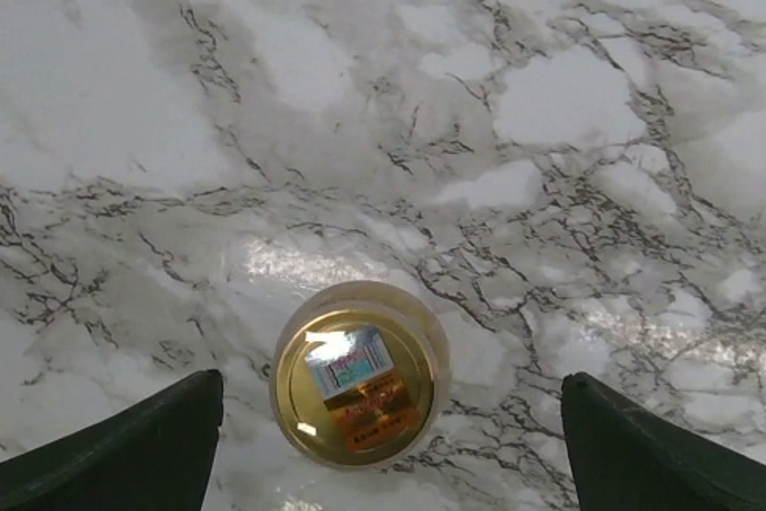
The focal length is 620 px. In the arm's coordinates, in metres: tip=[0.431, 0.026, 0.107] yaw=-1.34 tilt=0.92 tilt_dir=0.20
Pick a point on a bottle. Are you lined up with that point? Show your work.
Bottle: pixel (360, 365)
Going straight down, the gripper lands at: (390, 388)
Gap right in the image ≈ -0.006 m
Gap up in the image ≈ 0.005 m
Image right, in the arm's axes = (cos(yaw), sin(yaw)) = (cos(-1.34), sin(-1.34)) = (0.229, -0.973)
Image up, in the arm's axes = (-sin(yaw), cos(yaw)) = (0.973, 0.229)
Move = gap right × image right + gap up × image up = -0.006 × (0.229, -0.973) + 0.005 × (0.973, 0.229) = (0.003, 0.007) m
Goal = tip + move = (0.431, 0.026) + (0.003, 0.007) = (0.434, 0.033) m
Distance to move = √(0.003² + 0.007²) = 0.008 m
Lined up (within 0.02 m)? 0.008 < 0.02, so yes
